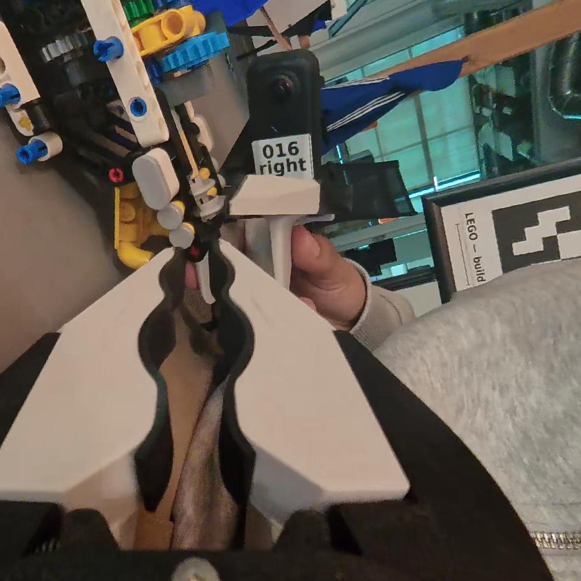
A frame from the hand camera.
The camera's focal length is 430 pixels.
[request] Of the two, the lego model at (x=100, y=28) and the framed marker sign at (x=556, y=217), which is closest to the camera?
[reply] The lego model sits closer.
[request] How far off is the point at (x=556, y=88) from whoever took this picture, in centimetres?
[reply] Around 386.4cm.
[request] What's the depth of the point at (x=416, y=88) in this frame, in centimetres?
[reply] The depth is 258.2cm.
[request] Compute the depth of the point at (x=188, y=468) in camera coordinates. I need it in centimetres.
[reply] The camera is 19.8cm from the point at (x=188, y=468).
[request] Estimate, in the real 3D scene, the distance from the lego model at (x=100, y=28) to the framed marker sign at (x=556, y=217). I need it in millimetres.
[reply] It comes to 761mm.
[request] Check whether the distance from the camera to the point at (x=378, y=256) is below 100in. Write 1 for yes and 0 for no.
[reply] 0
